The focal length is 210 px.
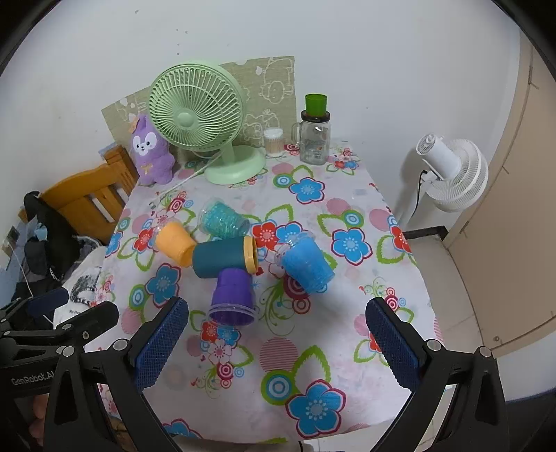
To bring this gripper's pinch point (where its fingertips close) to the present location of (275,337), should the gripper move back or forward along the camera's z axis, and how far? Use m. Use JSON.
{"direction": "forward", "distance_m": 0.175}

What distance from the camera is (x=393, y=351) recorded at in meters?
0.073

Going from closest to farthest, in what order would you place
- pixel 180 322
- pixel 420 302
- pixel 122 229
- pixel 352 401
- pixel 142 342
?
pixel 142 342 < pixel 180 322 < pixel 352 401 < pixel 420 302 < pixel 122 229

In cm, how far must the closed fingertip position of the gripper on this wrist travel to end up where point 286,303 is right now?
21.9

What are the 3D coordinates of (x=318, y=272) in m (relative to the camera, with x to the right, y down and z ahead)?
(0.062, 0.051, 0.309)

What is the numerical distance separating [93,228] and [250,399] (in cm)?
101.3

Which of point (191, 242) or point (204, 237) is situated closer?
point (191, 242)

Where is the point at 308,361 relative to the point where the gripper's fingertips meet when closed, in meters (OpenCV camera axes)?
(0.046, 0.146, 0.147)

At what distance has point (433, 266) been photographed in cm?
108.9

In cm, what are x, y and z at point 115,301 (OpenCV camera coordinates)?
(-34.6, 13.8, 35.1)

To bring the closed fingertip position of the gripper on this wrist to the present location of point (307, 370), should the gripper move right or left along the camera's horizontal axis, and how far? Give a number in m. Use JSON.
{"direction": "right", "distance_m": 0.044}

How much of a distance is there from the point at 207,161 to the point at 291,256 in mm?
425

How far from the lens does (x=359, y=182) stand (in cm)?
49.6

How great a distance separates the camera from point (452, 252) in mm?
1068

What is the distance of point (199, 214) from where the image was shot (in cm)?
47.6

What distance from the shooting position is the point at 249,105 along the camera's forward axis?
20.62 inches

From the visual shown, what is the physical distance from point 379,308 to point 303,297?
0.253 m

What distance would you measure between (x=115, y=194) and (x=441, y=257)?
1.822m

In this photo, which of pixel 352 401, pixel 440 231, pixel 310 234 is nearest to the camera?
pixel 352 401

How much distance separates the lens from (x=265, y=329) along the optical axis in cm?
31.3

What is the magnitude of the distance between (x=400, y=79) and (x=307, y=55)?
0.311 m

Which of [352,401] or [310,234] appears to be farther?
[310,234]

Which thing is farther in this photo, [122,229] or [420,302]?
[122,229]

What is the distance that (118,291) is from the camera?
1.200ft

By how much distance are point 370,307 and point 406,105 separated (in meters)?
0.748

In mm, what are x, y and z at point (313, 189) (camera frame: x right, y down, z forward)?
(89, -114, 490)

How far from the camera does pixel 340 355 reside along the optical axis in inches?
10.89
